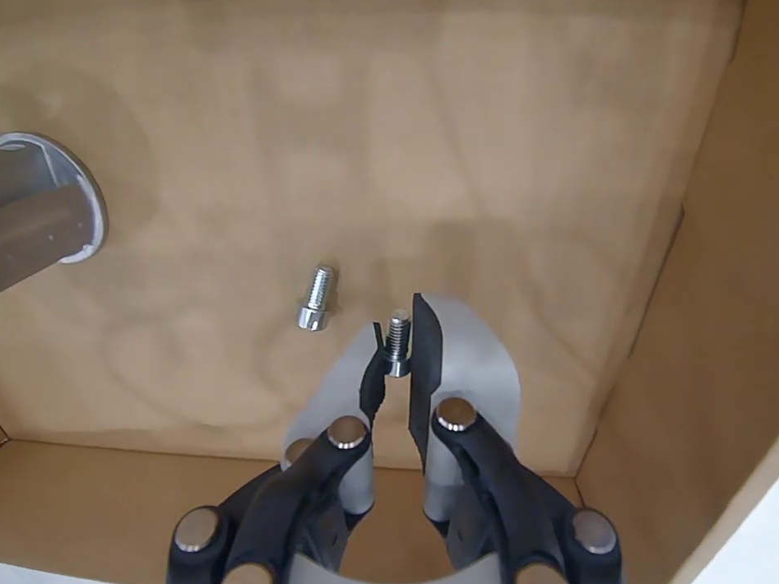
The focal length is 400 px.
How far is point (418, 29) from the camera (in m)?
0.11
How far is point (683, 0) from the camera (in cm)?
9.9
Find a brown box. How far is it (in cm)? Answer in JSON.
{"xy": [475, 117], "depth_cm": 11.9}
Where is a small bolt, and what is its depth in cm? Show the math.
Position in the image: (398, 331)
Edge pixels: (395, 377), (398, 310)
Span in the image = √((398 − 395)² + (377 − 310)²) = 67 px
True span ≈ 2.1 cm
Distance = focal length × true span / span in the image = 400 × 2.1 / 67 = 12.5 cm
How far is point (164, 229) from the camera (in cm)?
14.1
